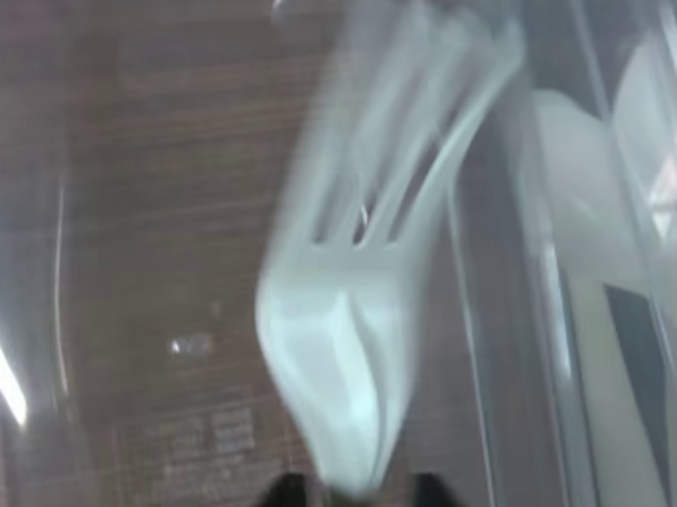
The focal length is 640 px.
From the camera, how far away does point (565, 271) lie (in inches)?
7.92

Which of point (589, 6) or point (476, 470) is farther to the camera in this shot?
point (589, 6)

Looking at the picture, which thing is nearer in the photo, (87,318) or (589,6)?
(87,318)

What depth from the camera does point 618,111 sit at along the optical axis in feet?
0.681

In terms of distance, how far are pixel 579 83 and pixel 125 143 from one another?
0.474 feet

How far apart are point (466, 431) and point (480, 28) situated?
5.07 inches

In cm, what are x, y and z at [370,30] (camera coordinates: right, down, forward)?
(1.0, -7.1, 20.8)

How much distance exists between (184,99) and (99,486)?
11.6 cm

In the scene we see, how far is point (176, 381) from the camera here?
18.8 cm

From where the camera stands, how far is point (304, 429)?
0.621 ft

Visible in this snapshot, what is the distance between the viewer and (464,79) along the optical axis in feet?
0.674

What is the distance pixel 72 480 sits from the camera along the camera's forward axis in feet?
0.594

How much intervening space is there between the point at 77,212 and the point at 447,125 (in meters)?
0.114

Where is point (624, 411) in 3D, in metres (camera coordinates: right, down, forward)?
(0.092, 0.051, 0.199)

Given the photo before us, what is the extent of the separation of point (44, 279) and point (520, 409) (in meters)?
0.147

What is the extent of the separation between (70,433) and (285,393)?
61mm

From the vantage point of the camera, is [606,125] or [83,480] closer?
[83,480]

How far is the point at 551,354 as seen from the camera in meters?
0.198

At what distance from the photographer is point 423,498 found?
3.23 inches

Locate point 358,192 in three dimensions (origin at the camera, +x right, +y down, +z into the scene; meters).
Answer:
(0.006, -0.018, 0.195)

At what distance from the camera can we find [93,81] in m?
0.196
